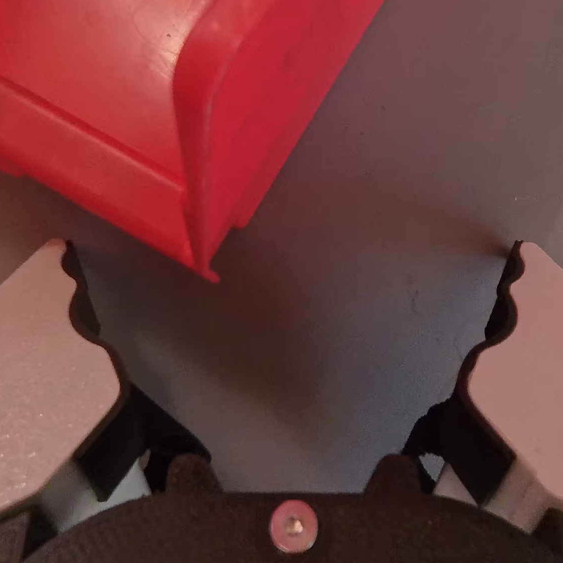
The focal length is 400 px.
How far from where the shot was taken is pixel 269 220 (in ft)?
0.441

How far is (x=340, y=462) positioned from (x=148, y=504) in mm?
86

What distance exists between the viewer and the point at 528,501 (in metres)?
0.060

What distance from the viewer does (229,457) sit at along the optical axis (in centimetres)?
12.9

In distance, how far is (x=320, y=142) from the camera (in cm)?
13.6

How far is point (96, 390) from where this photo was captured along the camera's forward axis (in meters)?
0.074

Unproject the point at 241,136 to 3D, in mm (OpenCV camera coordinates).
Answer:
(-7, -26, 68)

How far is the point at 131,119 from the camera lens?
136 millimetres

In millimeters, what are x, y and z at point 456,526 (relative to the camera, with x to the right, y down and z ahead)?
(22, 30, 52)

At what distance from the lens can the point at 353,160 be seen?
135mm

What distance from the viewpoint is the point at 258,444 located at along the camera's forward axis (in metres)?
0.129

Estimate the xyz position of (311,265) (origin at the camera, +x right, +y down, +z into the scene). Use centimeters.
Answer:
(1.1, -0.6, 13.3)

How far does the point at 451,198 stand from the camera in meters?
0.133
